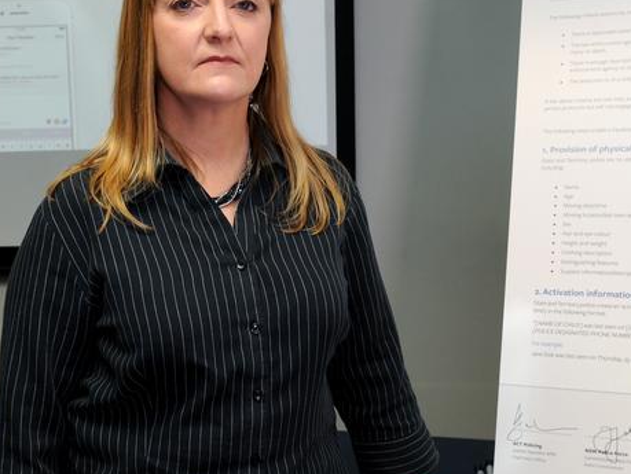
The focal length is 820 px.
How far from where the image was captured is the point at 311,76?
5.71 ft

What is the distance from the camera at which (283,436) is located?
105cm

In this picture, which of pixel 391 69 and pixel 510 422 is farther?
pixel 391 69

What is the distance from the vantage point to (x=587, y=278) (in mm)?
1285

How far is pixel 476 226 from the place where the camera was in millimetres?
1792

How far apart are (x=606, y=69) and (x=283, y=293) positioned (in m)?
0.66

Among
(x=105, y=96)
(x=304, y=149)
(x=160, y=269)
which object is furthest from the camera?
(x=105, y=96)

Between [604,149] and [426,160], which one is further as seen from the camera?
[426,160]

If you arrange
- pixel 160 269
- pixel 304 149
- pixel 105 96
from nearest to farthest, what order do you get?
pixel 160 269
pixel 304 149
pixel 105 96

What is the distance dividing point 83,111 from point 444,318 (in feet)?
3.01

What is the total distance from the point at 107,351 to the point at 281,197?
0.31 meters

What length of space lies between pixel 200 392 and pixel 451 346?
3.11ft

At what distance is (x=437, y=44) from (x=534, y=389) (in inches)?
31.2

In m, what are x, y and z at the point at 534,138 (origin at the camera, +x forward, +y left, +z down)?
(1.33, -0.36, -0.16)

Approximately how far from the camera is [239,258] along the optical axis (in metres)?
1.04

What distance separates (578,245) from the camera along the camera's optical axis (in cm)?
129

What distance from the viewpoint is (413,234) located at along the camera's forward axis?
5.94ft

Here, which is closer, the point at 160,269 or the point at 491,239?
the point at 160,269

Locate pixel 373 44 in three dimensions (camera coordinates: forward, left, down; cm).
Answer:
(175, -12, -42)

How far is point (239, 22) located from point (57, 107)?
2.84ft

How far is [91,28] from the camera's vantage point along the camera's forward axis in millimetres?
1740

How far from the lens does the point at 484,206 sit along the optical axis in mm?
1784

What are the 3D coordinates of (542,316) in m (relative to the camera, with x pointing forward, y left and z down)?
(1.31, -0.36, 0.13)
